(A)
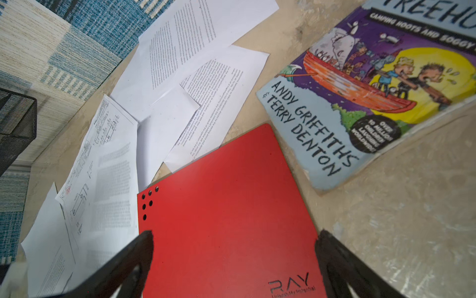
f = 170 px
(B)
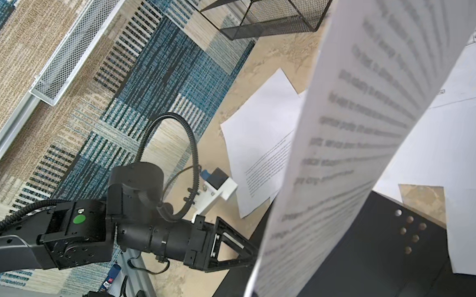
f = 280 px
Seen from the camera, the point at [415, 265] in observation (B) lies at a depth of 299 mm.
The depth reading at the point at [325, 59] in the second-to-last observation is 169 mm.
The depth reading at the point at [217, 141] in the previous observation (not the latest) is 242 mm.
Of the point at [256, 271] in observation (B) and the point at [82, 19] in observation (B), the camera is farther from the point at [82, 19] in observation (B).
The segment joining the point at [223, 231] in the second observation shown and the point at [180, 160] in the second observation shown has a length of 532 mm.
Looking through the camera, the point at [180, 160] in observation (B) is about 877 mm away.
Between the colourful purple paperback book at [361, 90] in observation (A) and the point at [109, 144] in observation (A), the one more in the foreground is the colourful purple paperback book at [361, 90] in observation (A).
